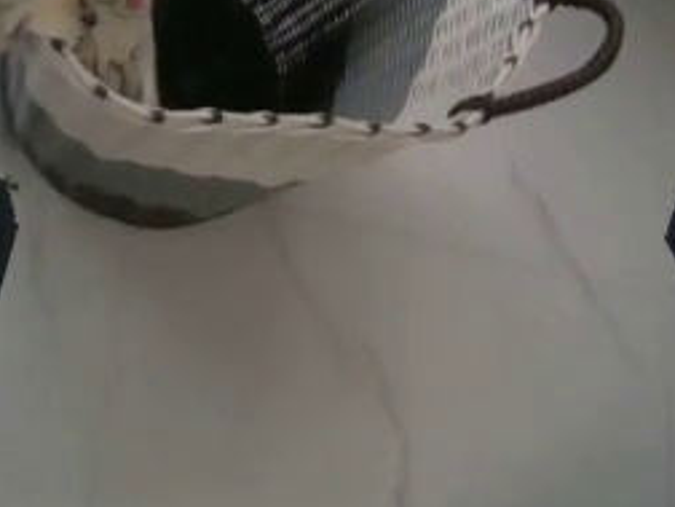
lens-to-spot at pixel [531, 427] distance (m) = 1.23
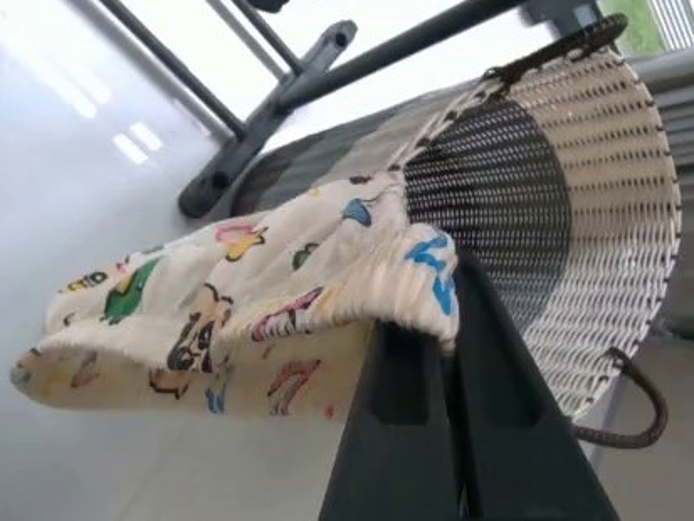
lens-to-spot at pixel [26, 303] distance (m) = 0.68
